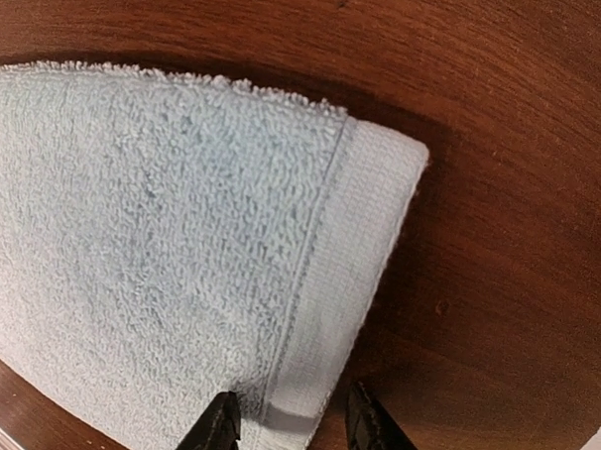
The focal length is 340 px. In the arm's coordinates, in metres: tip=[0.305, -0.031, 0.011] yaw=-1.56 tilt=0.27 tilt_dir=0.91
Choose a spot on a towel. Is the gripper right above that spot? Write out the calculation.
Towel: pixel (180, 235)
Where the gripper would land: (293, 407)
Error right in the picture: about -0.027 m
Error up in the picture: about 0.054 m
Picture right, in the arm's axes = (cos(yaw), sin(yaw)) = (cos(-1.56), sin(-1.56)) = (0.011, -1.000)
Picture up, in the arm's axes = (-sin(yaw), cos(yaw)) = (1.000, 0.011)
Move = error right * picture right + error up * picture up = -0.027 * (0.011, -1.000) + 0.054 * (1.000, 0.011) = (0.054, 0.028) m
Goal = tip + move = (0.305, -0.031) + (0.054, 0.028) = (0.359, -0.003) m
Distance to move = sqrt(0.054^2 + 0.028^2) = 0.061 m
Lined up (within 0.02 m)? 0.061 >= 0.02, so no
